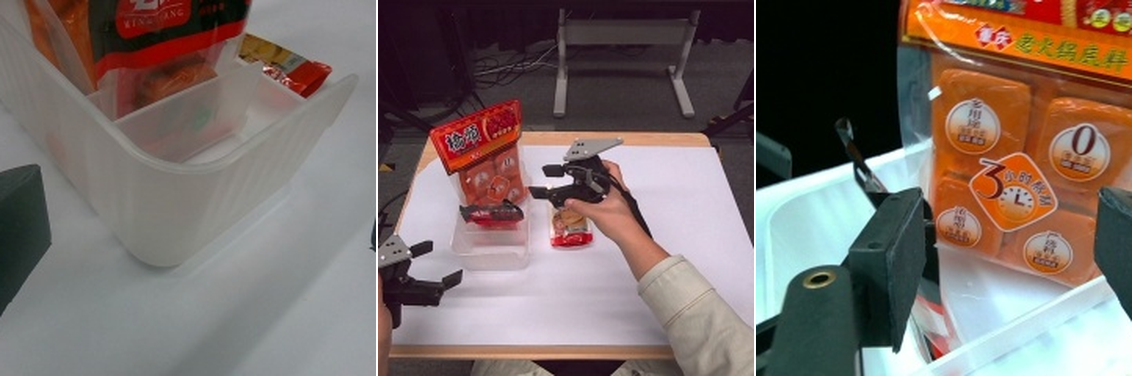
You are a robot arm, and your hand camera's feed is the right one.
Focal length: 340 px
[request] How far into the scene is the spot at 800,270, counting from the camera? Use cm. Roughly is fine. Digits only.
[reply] 25
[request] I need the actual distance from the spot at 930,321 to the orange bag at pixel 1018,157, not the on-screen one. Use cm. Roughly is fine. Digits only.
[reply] 11
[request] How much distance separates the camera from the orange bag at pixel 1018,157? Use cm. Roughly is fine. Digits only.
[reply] 21
